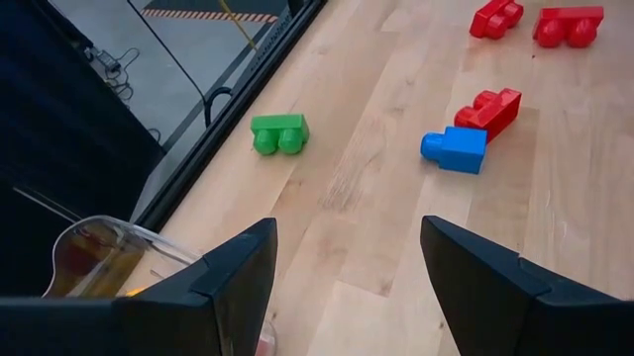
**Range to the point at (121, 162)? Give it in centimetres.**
Approx. 145.7cm.

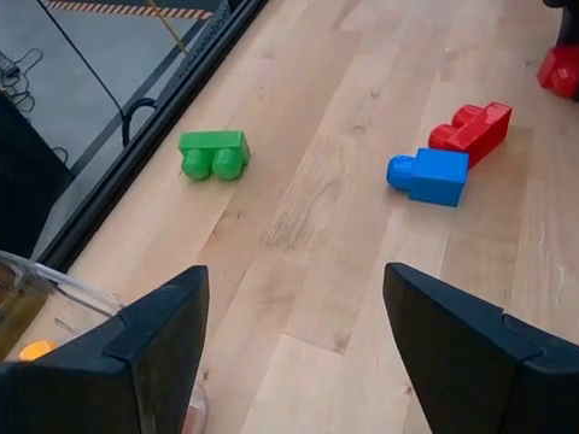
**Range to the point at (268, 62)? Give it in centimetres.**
Approx. 48.3cm.

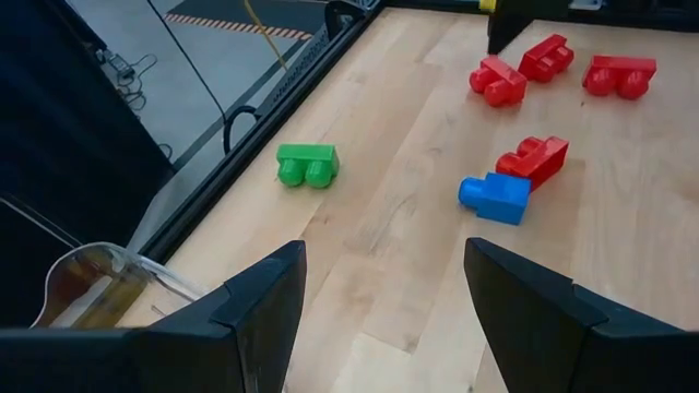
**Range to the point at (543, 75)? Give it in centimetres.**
Approx. 43.9cm.

